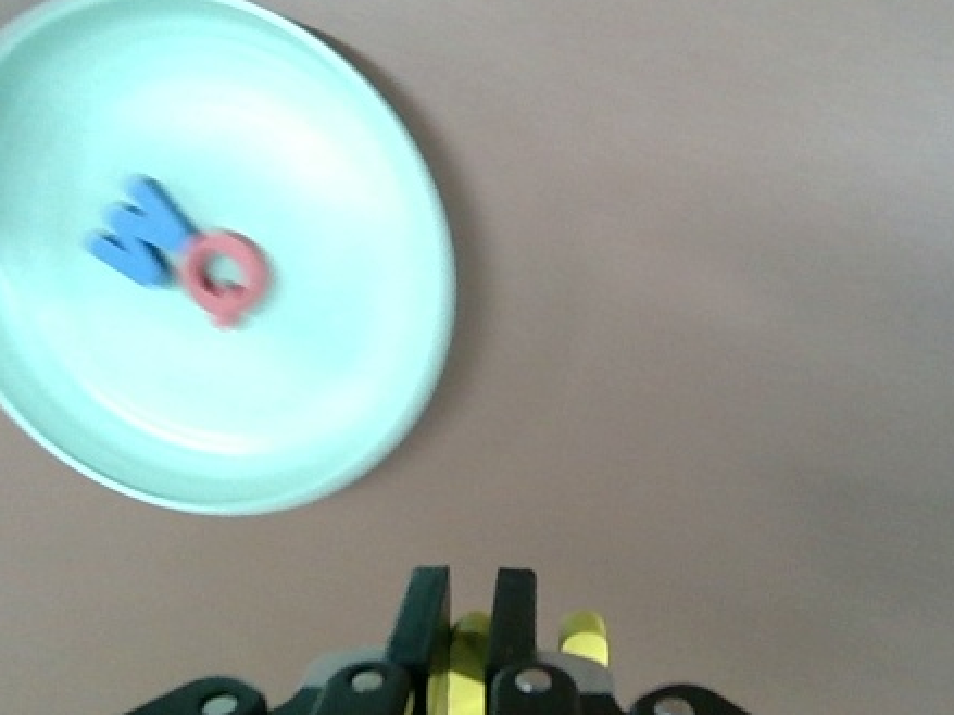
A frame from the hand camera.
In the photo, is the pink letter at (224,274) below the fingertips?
Nope

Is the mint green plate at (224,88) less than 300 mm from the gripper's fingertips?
Yep

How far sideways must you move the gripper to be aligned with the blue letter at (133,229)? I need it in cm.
14.1 cm to the left

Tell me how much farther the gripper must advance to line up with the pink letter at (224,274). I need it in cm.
17.4 cm

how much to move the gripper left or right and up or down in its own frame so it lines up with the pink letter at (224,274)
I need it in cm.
10.8 cm to the left, 6.7 cm up

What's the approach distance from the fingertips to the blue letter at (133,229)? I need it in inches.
6.6 in

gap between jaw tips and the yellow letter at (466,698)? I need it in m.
0.018 m

